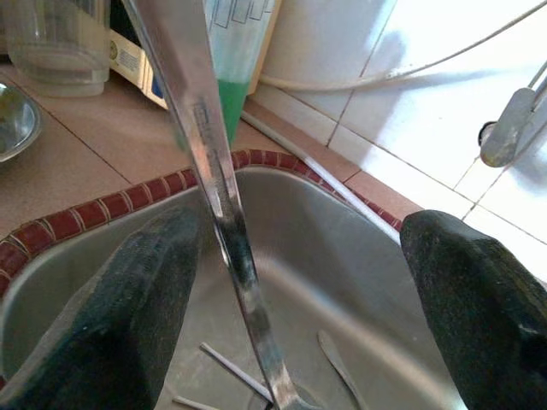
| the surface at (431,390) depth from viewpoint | 36.6 centimeters. |
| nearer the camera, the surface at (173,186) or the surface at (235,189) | The surface at (235,189). |
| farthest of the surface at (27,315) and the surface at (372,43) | The surface at (372,43). |
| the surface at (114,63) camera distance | 35.7 centimeters. |
